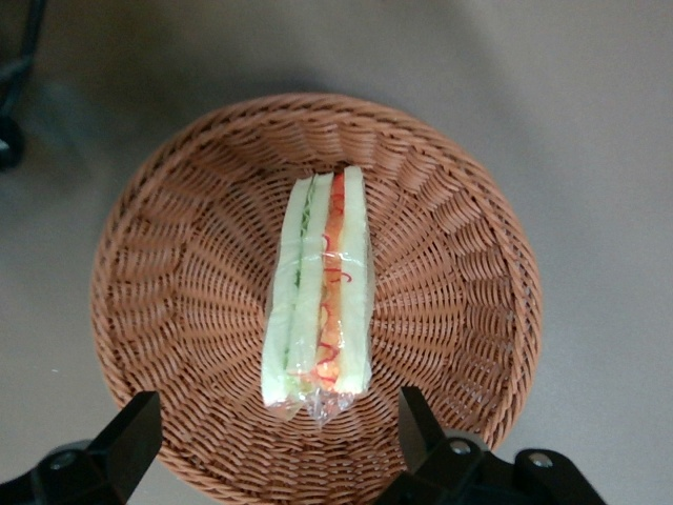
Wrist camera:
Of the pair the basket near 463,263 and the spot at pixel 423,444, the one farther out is the basket near 463,263.
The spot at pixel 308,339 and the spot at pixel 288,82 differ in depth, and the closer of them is the spot at pixel 308,339.
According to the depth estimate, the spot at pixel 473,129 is 28.3 cm from the camera.
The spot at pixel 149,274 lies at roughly 28.9 cm from the camera.
